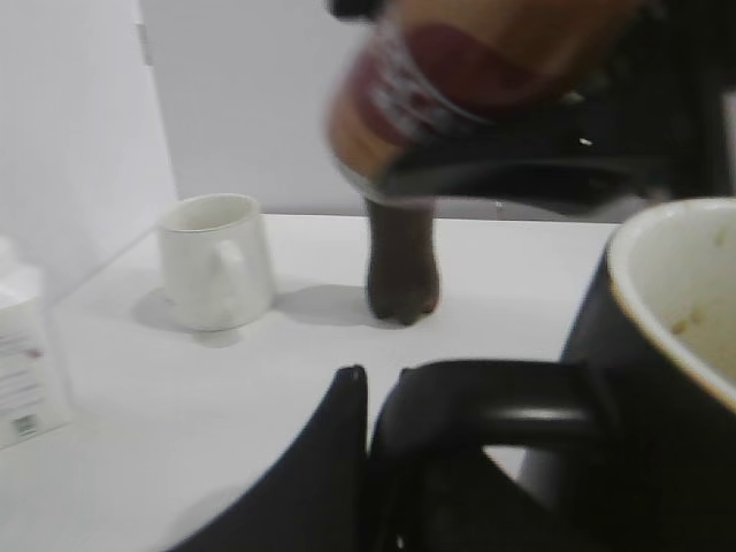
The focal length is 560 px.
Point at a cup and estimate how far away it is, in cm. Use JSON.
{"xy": [654, 390], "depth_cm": 6.9}
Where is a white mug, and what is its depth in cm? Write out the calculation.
Location: (219, 260)
Endpoints: (162, 270), (270, 255)
Size in the image = √((270 − 162)² + (270 − 255)²) = 109 px
True size ≈ 8.5 cm
Depth = focal length × true size / size in the image = 560 × 8.5 / 109 = 43.7 cm
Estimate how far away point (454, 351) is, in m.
0.415
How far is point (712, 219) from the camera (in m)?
0.104
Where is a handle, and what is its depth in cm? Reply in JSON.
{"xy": [516, 403], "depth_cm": 7.2}
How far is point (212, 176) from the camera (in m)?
0.687
